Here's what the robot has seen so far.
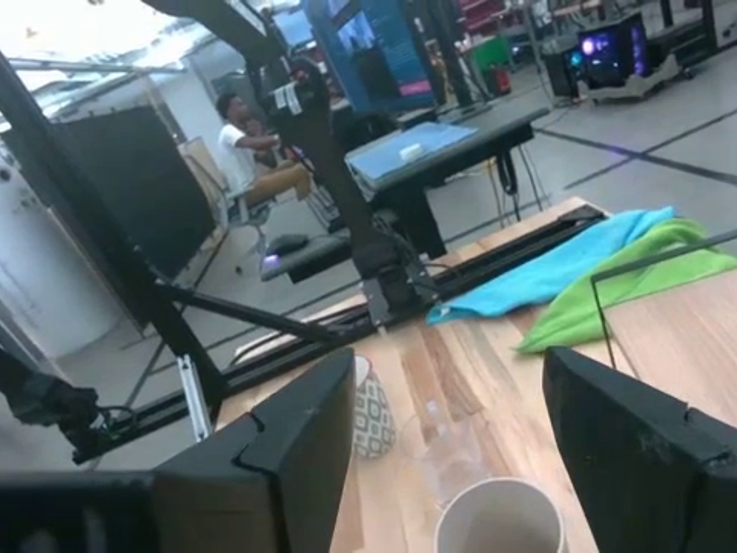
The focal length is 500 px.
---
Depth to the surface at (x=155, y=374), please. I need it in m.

3.623

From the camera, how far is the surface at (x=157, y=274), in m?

0.816

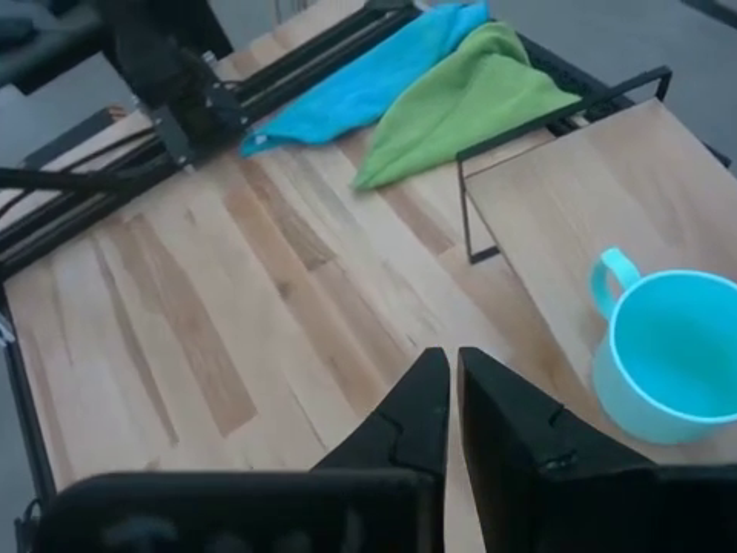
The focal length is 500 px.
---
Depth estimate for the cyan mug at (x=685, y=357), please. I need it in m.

0.304

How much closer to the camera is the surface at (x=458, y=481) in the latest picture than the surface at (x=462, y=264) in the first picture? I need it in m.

0.450

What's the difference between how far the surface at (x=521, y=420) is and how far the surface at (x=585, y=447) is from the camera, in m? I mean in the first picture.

0.471

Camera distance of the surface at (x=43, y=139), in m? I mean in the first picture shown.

0.740

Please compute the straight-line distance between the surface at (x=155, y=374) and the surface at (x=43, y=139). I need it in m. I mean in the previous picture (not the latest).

3.189

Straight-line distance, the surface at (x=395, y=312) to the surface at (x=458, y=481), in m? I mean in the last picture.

0.193

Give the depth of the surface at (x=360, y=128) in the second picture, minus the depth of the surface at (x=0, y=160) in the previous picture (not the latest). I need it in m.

-3.467

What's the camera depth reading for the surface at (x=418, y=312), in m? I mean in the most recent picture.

0.564

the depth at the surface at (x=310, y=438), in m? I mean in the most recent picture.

0.528

